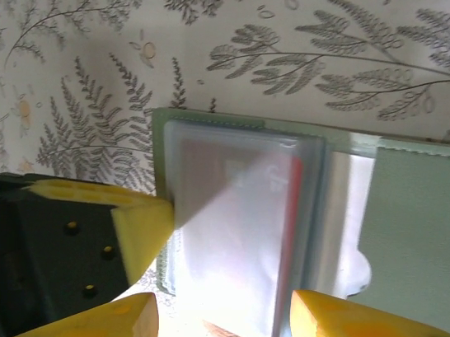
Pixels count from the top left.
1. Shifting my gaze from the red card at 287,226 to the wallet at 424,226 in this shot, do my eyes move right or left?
Right
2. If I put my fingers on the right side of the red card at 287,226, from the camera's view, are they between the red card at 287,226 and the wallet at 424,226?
Yes
